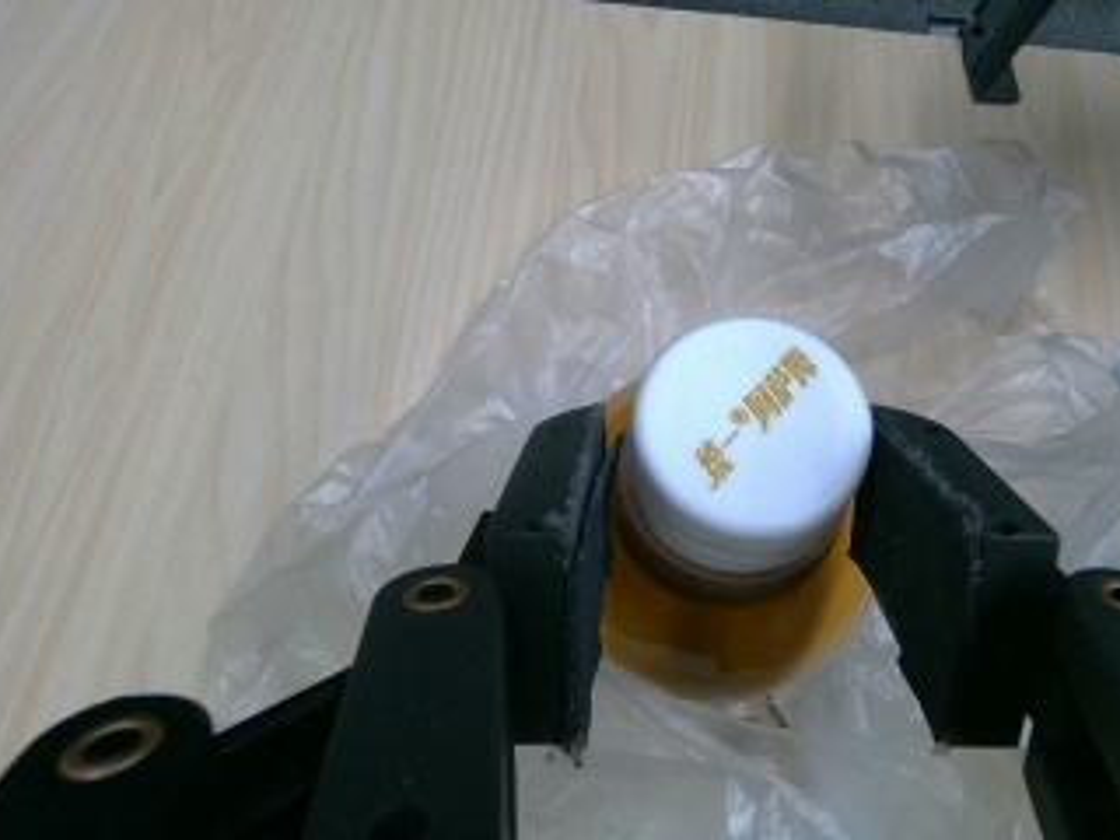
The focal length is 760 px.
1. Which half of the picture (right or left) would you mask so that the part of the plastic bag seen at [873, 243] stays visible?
Left
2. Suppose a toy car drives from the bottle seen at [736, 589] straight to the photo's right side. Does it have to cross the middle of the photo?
No
